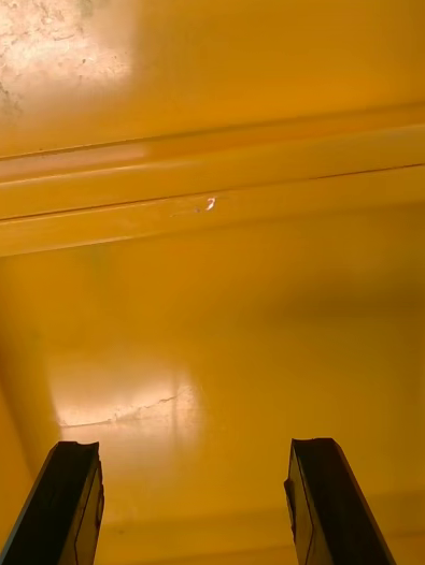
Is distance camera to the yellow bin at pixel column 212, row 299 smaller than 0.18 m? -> No.
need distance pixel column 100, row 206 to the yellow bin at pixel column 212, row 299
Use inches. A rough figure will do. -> They're about 4 in apart.
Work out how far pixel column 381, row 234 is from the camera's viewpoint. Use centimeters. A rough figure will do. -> Its depth is about 24 cm.
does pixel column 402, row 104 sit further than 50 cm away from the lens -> No.
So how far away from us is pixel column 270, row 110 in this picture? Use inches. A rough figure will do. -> It's 8 in away.
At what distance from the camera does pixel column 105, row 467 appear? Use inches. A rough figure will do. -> About 12 in from the camera.
